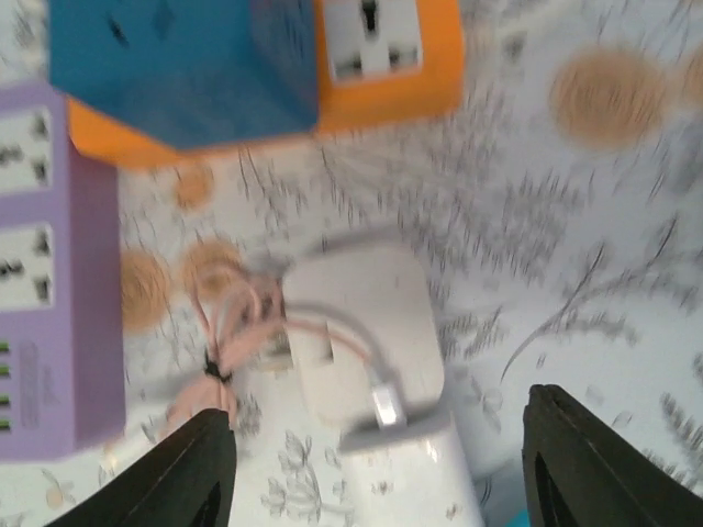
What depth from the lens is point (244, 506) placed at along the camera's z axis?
196mm

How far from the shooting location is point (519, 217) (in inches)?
7.27

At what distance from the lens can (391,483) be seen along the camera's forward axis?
15.6cm

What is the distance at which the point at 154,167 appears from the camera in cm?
21.6

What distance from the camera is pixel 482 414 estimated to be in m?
0.18

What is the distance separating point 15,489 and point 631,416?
270 millimetres

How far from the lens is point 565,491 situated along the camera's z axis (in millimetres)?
75

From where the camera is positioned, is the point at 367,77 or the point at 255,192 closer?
the point at 367,77

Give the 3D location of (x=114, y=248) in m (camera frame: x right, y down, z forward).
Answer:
(-0.108, -0.007, 0.213)

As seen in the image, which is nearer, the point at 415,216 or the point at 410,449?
the point at 410,449

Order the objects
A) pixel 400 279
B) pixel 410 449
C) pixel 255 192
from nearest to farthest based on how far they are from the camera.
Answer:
pixel 410 449
pixel 400 279
pixel 255 192

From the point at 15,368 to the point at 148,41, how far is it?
0.15 meters

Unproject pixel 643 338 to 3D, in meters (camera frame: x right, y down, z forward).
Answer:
(0.107, 0.028, 0.173)

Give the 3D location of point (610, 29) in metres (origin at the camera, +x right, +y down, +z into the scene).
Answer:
(0.101, -0.091, 0.184)

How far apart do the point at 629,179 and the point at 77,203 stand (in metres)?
0.22

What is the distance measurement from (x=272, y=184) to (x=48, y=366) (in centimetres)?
11.7

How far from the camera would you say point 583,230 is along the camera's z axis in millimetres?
180

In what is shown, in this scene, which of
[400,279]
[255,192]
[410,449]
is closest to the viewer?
[410,449]

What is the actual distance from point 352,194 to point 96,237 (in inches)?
4.44

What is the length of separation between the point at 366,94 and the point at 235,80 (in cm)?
5.9

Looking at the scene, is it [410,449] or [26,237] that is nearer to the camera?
[410,449]

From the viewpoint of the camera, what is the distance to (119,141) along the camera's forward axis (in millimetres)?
189

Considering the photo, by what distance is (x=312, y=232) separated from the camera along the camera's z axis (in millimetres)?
200
